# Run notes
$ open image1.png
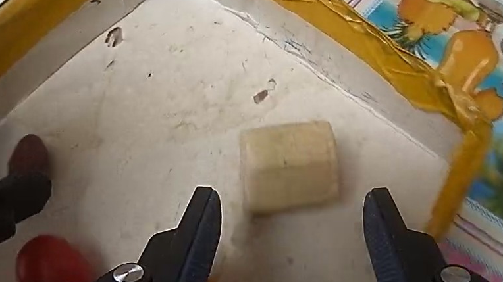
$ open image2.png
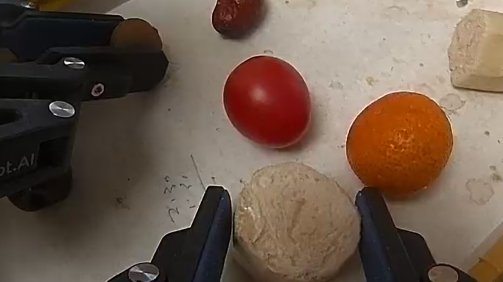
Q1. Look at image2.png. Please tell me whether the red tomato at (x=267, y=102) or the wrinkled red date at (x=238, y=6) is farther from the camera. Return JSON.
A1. {"result": "wrinkled red date"}

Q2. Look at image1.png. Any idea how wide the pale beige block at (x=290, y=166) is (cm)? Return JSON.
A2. {"result_cm": 3.3}

